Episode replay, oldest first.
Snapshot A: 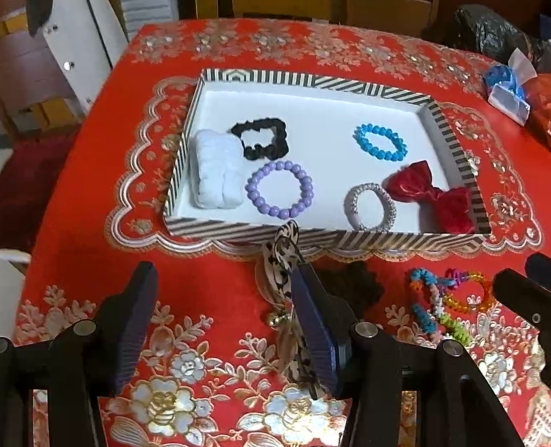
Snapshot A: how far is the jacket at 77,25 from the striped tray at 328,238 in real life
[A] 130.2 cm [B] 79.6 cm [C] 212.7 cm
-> [B] 79.6 cm
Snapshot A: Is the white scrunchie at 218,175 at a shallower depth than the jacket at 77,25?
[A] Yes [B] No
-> [A] Yes
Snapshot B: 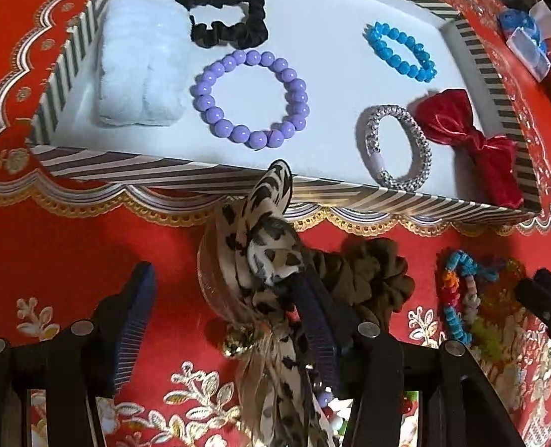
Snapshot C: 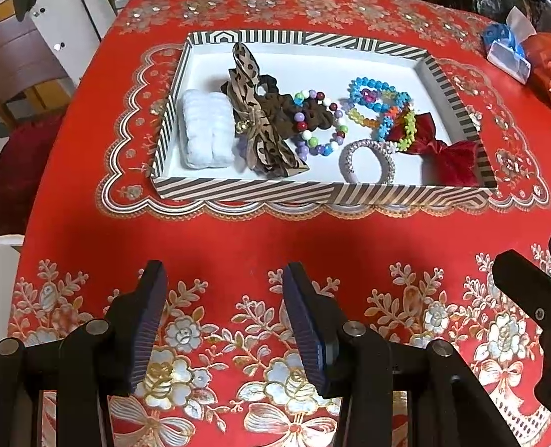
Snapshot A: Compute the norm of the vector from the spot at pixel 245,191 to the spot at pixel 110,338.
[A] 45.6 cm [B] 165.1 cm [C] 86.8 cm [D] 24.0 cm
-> [D] 24.0 cm
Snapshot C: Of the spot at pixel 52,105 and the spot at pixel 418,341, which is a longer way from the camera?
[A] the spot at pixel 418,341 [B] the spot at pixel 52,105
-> [B] the spot at pixel 52,105
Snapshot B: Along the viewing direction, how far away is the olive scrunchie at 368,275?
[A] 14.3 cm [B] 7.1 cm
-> [A] 14.3 cm
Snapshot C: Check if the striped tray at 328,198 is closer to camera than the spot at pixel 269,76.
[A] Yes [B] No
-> [A] Yes
